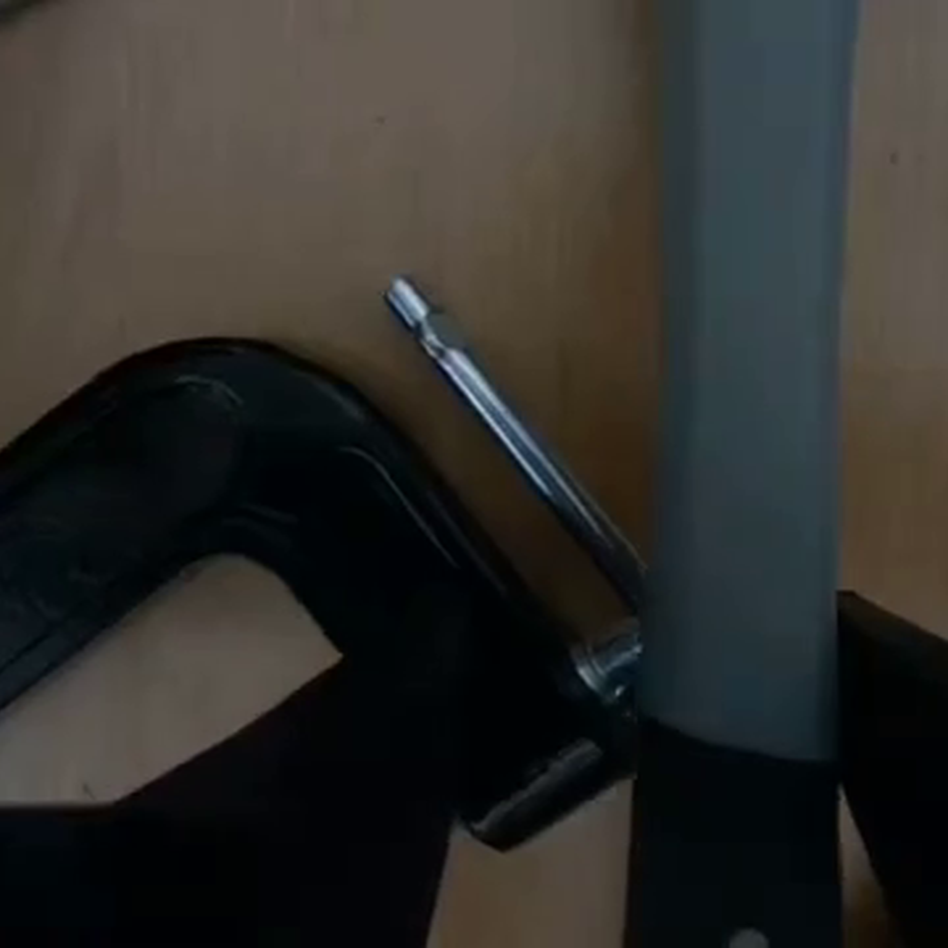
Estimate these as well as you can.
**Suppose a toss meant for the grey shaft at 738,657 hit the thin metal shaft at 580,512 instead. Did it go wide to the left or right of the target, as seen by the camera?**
left

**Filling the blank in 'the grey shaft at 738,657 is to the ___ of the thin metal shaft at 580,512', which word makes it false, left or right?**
left

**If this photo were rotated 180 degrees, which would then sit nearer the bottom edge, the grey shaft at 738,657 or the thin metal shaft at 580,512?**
the thin metal shaft

